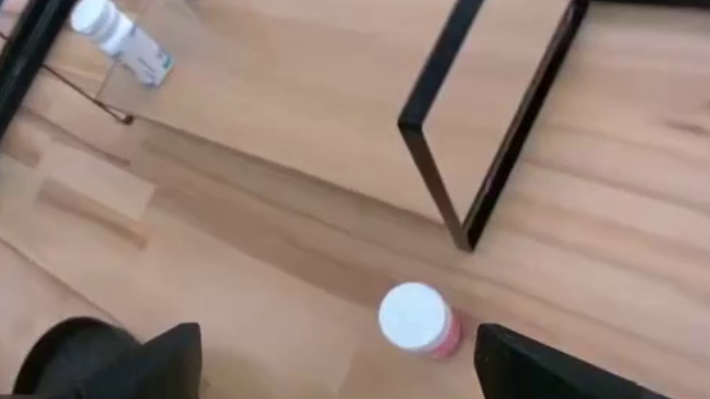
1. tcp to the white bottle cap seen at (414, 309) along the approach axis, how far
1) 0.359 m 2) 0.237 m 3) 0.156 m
3
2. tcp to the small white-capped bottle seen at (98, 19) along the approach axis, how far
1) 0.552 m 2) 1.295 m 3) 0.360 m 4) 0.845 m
3
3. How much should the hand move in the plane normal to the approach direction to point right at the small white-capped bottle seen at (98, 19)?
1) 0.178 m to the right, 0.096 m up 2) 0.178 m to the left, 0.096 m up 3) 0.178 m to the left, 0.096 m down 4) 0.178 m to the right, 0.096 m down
2
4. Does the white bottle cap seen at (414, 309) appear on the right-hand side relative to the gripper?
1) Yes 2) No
1
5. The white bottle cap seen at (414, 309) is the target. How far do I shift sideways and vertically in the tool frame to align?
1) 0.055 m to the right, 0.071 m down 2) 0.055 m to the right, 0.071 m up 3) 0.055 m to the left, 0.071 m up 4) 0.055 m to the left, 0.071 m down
1
